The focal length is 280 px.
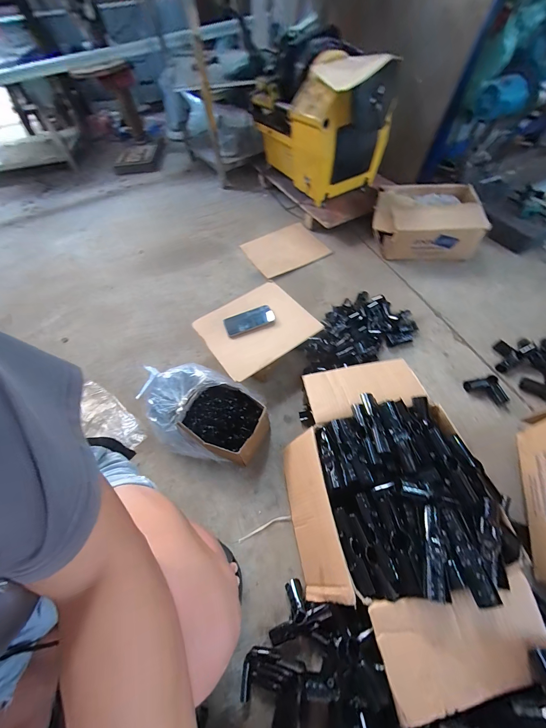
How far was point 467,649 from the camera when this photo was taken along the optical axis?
426 mm

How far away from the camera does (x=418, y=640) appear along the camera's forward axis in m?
0.433

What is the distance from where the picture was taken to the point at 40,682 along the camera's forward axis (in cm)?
46.5

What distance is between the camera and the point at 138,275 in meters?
1.149

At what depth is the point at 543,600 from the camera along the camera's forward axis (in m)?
0.525

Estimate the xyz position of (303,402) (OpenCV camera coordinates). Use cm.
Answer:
(8.6, 10.8, 78.9)

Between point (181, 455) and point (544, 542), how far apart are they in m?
0.790

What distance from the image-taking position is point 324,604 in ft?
1.690

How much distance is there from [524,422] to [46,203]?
2350 mm

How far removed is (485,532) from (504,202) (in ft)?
4.257

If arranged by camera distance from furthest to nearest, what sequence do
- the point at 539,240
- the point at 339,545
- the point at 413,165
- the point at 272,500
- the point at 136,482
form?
the point at 413,165
the point at 539,240
the point at 272,500
the point at 339,545
the point at 136,482

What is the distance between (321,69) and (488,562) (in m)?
1.425

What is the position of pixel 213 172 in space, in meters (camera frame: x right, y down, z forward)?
(-0.328, -1.049, 1.542)

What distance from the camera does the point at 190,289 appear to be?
107.6 cm

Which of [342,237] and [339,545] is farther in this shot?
[342,237]

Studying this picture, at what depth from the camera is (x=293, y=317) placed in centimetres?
81.9

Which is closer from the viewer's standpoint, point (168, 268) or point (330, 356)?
point (330, 356)

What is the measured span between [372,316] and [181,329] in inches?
25.71

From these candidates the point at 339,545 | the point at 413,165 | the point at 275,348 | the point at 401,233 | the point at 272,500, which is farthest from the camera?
the point at 413,165

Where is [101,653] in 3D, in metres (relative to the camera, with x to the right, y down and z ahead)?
(-0.112, 0.189, 0.184)

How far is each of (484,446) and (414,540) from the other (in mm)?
392

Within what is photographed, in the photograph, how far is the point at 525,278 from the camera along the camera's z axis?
97.4 centimetres
